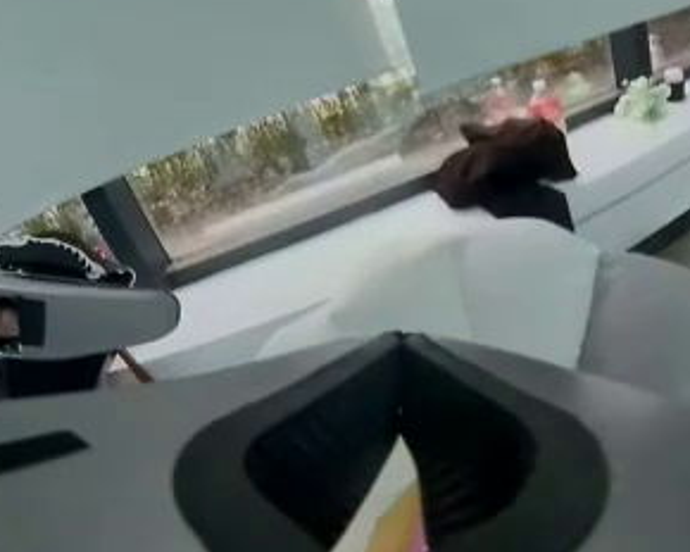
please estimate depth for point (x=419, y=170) 963mm
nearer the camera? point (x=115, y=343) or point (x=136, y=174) point (x=115, y=343)
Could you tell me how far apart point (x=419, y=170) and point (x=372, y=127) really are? 186mm
